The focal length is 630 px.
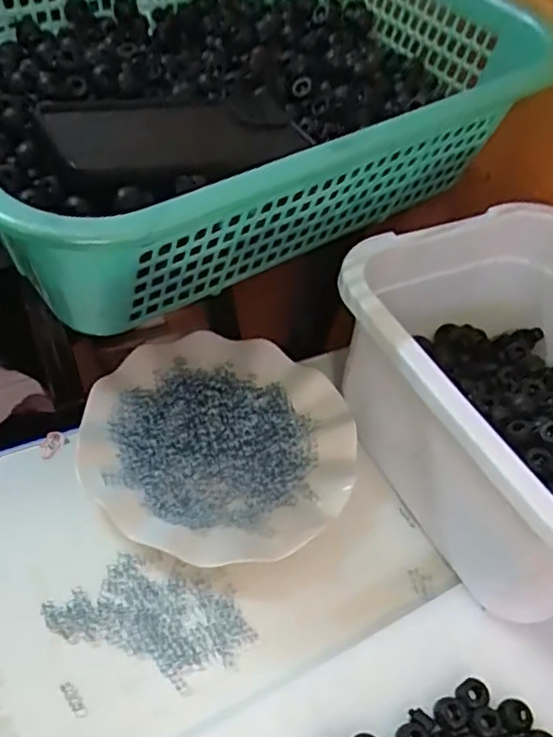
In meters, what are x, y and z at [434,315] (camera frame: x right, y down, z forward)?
(0.116, -0.036, 0.498)

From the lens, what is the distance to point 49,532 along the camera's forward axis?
0.374 metres

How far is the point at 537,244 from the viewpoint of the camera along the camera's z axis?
47.1 cm

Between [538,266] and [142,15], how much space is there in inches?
13.50

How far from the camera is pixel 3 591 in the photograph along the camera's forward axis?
34.8 cm

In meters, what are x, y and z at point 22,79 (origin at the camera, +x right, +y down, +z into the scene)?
(-0.155, -0.172, 0.396)

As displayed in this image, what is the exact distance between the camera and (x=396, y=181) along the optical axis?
1.417 feet

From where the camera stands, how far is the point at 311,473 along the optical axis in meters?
0.426

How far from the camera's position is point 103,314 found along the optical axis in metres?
0.329

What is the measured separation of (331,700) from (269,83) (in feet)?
1.313

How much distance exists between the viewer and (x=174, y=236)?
313 mm

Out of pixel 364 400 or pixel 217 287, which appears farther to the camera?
pixel 364 400

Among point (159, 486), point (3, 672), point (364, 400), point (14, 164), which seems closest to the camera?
point (3, 672)

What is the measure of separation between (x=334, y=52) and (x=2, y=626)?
44.3 cm

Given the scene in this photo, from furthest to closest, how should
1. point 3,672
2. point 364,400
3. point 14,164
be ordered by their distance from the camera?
point 364,400, point 14,164, point 3,672

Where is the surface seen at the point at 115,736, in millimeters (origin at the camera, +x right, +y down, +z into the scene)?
(-85, 197, 305)

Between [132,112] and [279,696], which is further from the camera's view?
[132,112]

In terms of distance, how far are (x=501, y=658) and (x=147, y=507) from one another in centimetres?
22.9

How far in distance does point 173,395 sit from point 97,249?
0.182m

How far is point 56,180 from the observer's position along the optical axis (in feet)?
1.150

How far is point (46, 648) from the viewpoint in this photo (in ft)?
1.079

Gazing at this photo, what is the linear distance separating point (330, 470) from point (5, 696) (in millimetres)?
246
